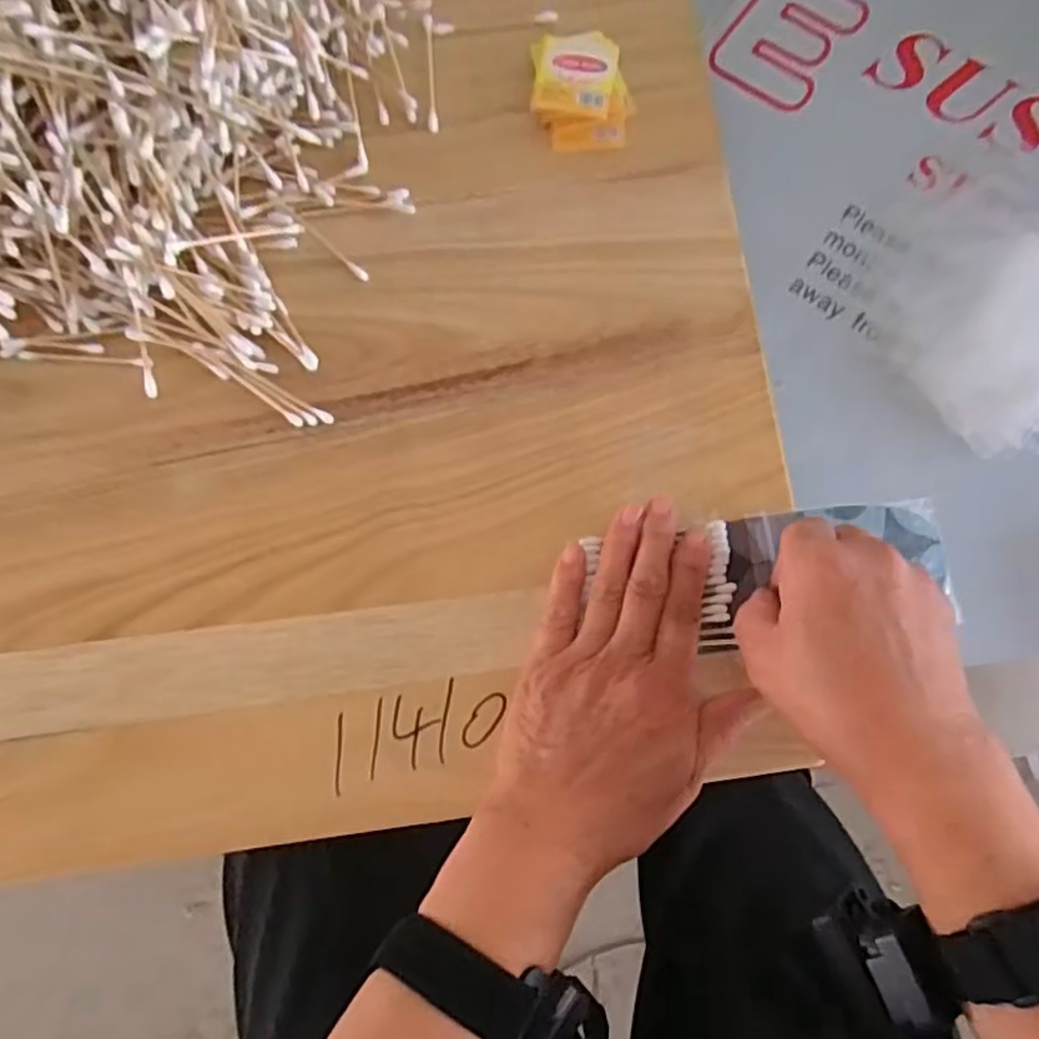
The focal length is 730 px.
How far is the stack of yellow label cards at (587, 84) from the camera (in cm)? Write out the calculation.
Opposite edges: (581, 33), (581, 152)
Real size ≈ 6.4 cm
Size in the image = 152 - 33 = 119 px
Depth = focal length × real size / size in the image = 730 × 6.4 / 119 = 39.3 cm
